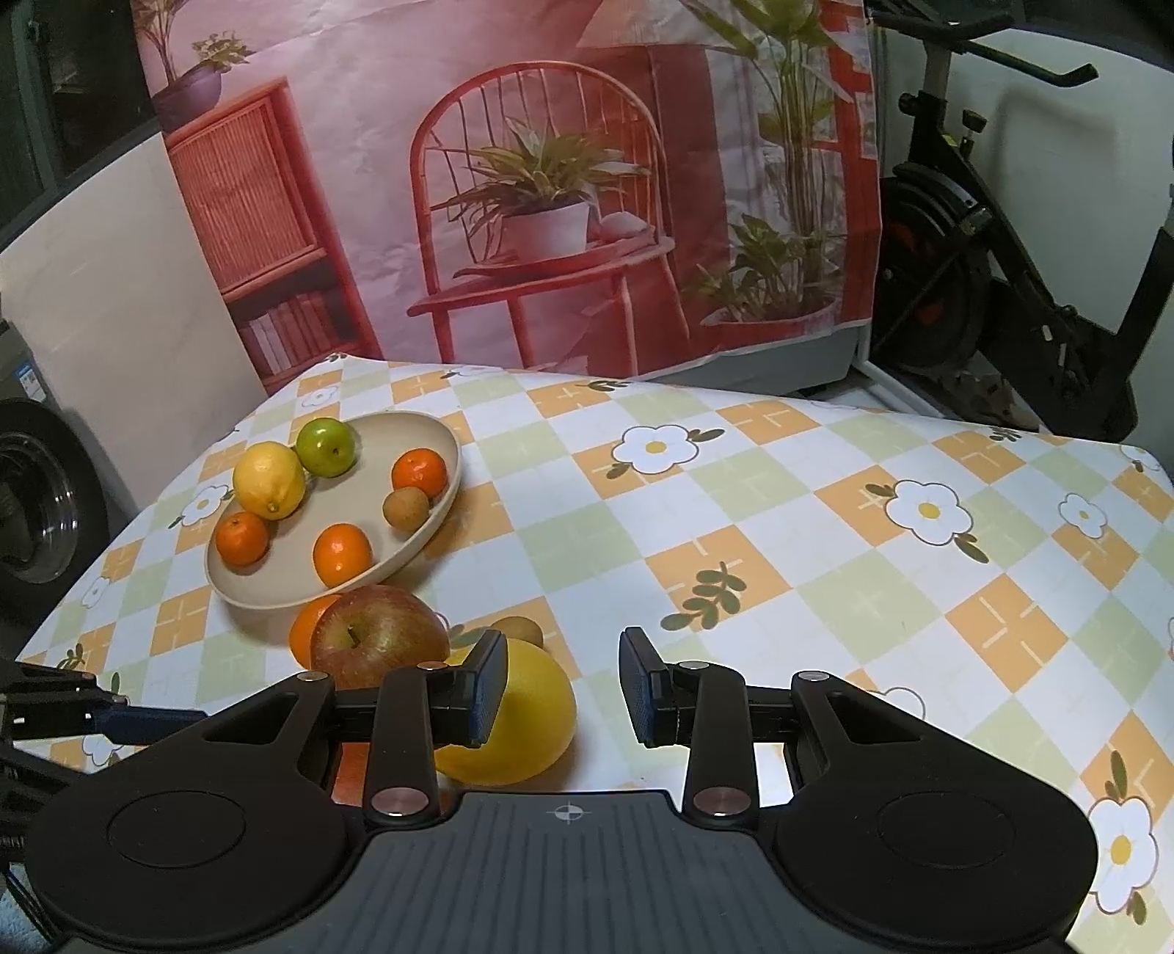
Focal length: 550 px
From the camera's point of view, is the small brown fruit near [405, 508] or the apple near [373, 630] farther away?
The small brown fruit is more distant.
What's the distance to the large yellow citrus near [266, 475] from the camera position in m?
Roughly 0.345 m.
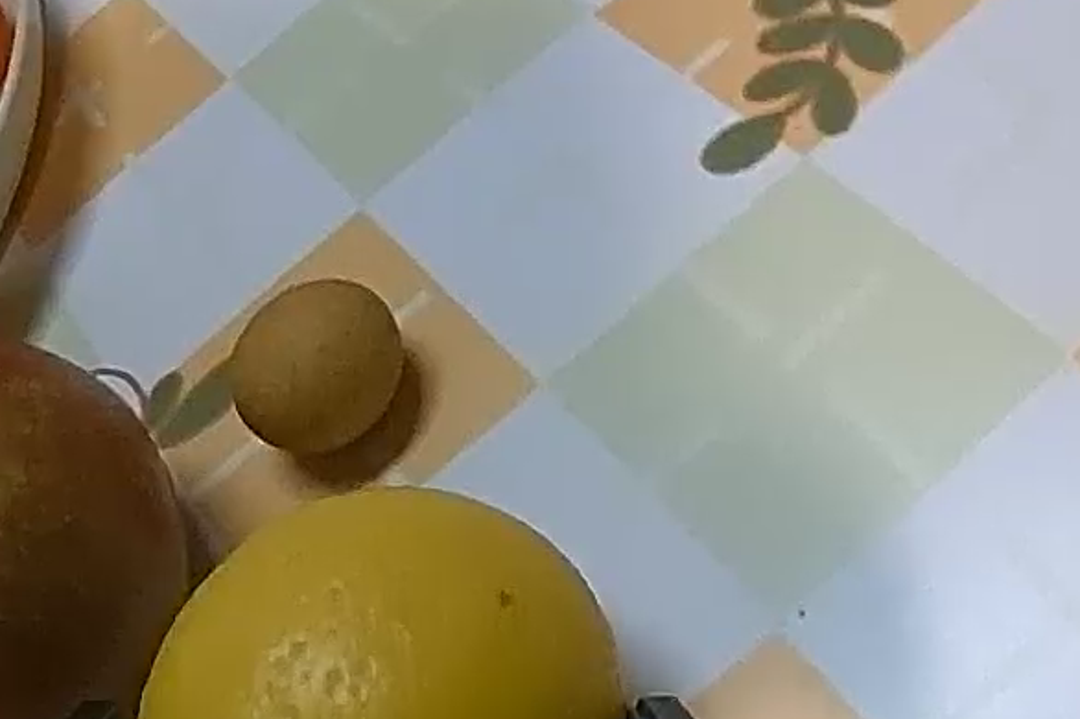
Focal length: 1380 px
What's the distance to the small brown fruit near [314, 367] from the camera position in m?
Roughly 0.209 m.
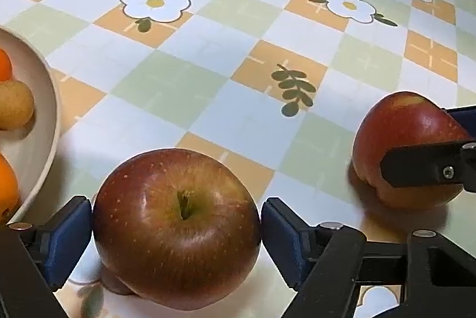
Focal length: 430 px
What's the distance to the red apple near [174, 220] from the camera position in m?
Roughly 0.136 m.
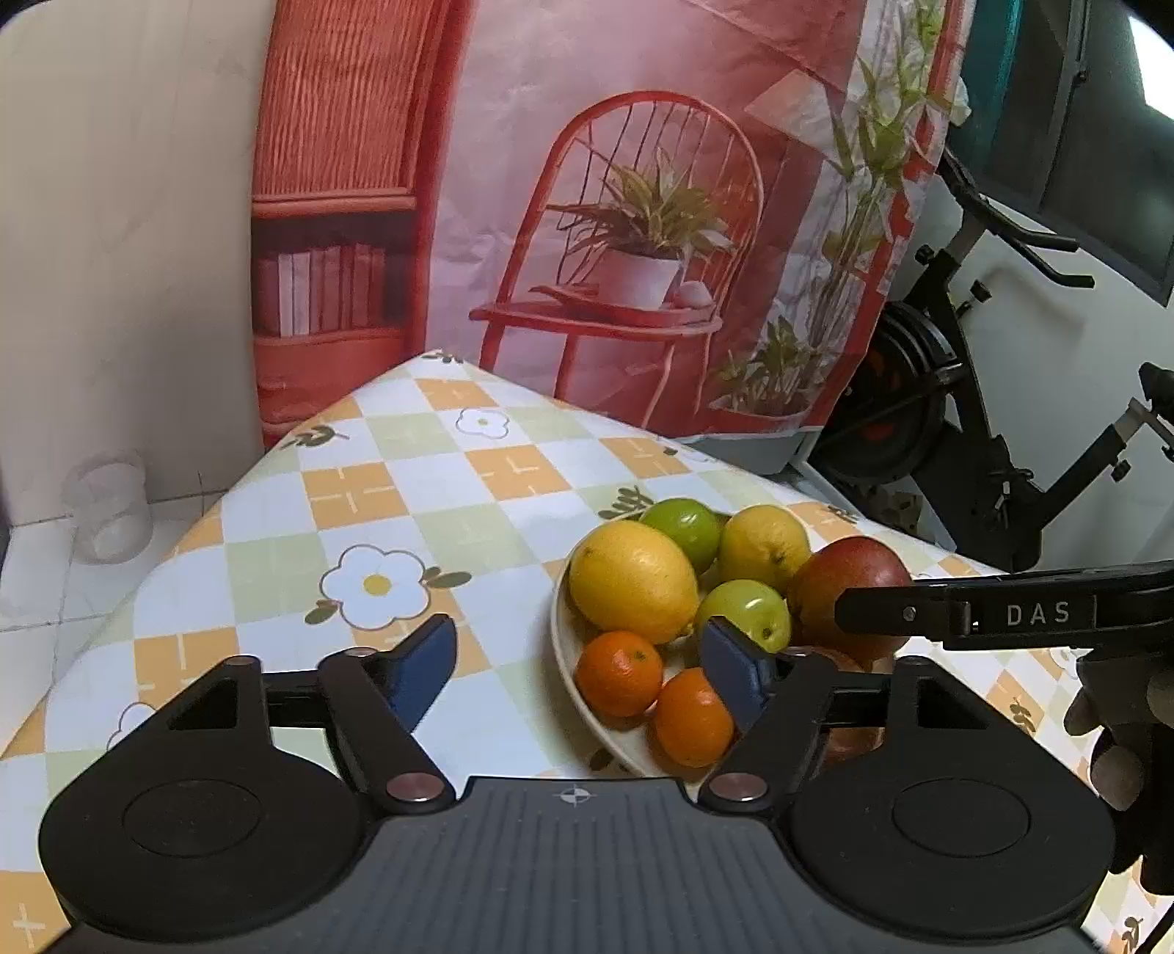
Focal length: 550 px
What's the distance to the yellow fruit near [629, 577] from the camera position in m?
Roughly 0.240 m.
